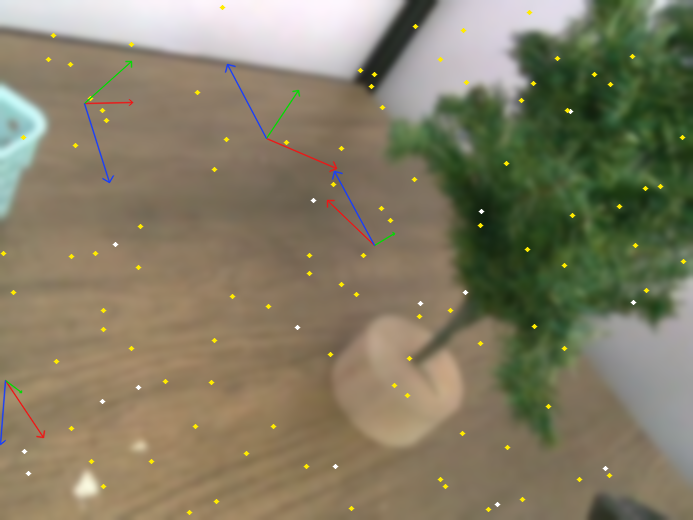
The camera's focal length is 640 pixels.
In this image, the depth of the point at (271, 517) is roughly 15.5 in.
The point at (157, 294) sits 18.4 in from the camera.
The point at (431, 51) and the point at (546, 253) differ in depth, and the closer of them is the point at (546, 253).
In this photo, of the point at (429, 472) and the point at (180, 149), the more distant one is the point at (180, 149).
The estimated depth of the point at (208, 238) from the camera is 21.3 in.
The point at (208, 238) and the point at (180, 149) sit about 4.6 in from each other.
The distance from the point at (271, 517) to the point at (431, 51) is 29.4 in.
